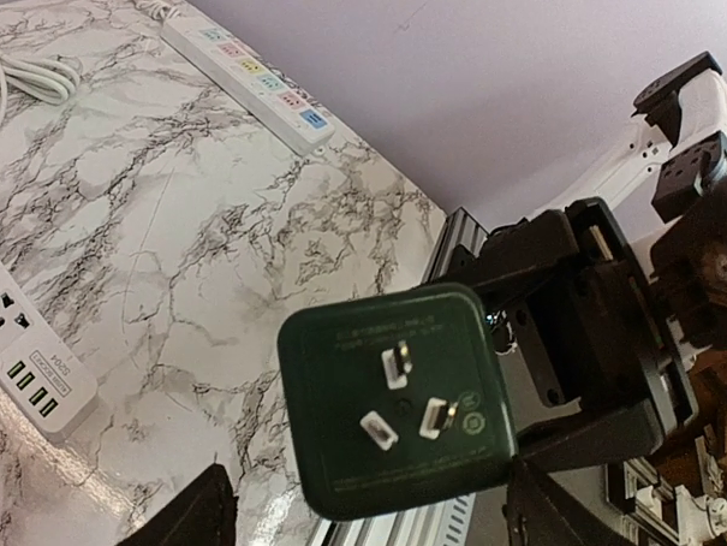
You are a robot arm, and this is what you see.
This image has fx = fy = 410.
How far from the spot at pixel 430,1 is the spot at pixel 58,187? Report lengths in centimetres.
Approximately 55.5 cm
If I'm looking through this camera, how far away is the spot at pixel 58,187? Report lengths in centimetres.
Approximately 28.0 cm
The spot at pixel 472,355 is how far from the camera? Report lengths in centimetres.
Approximately 9.8 cm
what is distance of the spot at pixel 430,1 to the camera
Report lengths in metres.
Approximately 0.521 m
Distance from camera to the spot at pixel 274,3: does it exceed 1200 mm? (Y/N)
N
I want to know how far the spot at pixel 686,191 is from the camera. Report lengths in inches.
Approximately 7.1 in
